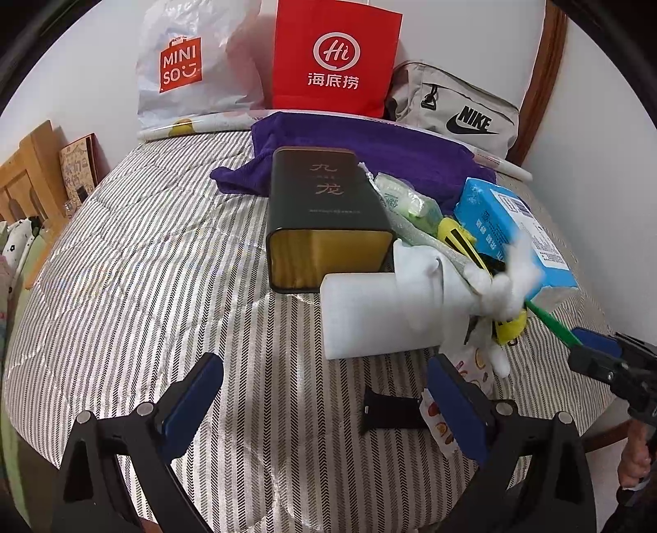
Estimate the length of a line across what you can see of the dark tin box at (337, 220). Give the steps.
Physical size ≈ 7.5 cm
Opposite edges: (266, 220), (388, 220)
Size in the image = 388 - 266 = 122 px
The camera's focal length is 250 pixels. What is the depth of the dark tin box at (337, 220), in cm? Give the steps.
Depth = focal length · physical size / size in the image = 250 · 7.5 / 122 = 15.4 cm
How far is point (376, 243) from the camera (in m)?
0.153
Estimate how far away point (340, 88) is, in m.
0.376
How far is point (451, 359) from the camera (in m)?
0.134
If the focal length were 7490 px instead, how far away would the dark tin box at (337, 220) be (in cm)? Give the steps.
Depth = focal length · physical size / size in the image = 7490 · 7.5 / 122 = 460.5 cm
